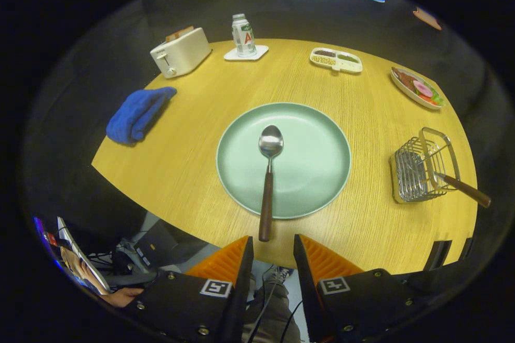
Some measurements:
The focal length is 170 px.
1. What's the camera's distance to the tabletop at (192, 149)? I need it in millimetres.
roughly 298 mm
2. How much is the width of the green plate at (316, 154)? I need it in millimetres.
roughly 207 mm
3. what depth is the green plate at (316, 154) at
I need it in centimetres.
roughly 26.4 cm
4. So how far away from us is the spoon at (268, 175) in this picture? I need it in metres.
roughly 0.236 m
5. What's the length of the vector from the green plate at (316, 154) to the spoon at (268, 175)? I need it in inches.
roughly 3.5 in
